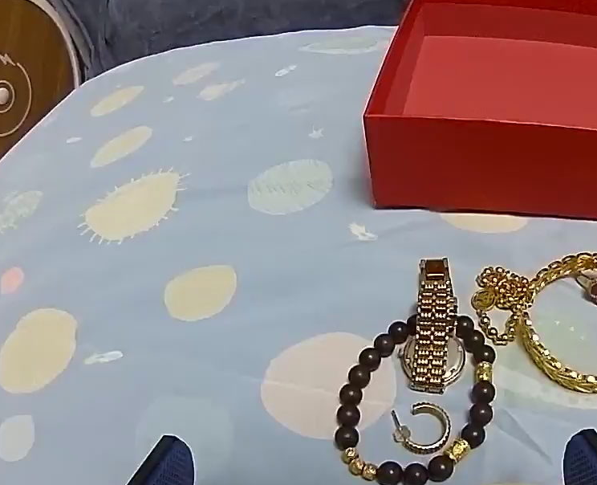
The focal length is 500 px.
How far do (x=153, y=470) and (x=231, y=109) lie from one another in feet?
0.97

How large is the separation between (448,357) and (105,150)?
0.979 ft

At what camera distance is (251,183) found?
27.5 cm

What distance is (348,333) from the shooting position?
0.613 ft

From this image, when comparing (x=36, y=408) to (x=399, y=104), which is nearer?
(x=36, y=408)

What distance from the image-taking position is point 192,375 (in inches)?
7.39

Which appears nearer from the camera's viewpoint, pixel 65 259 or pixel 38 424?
pixel 38 424

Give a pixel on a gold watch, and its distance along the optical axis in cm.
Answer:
[436,334], 16.8 cm

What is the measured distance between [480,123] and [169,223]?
0.17m

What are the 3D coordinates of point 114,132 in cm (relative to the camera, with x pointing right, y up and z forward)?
(-15.0, 9.0, 37.7)

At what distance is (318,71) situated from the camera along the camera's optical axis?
0.37m

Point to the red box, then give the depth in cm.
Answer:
(587, 169), 18.6 cm

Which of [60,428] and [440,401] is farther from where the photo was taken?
[60,428]

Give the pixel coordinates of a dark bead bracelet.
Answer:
(416, 475)

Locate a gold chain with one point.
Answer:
[499,302]

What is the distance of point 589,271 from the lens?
0.18 metres

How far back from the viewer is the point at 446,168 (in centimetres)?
21.0

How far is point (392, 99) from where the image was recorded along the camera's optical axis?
0.27 metres

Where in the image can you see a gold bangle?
(591, 330)

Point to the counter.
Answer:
(138,330)

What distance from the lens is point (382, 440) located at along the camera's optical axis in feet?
0.50

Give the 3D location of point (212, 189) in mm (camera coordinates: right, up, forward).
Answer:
(-49, 30, 279)

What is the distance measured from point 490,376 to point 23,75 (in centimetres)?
108.3
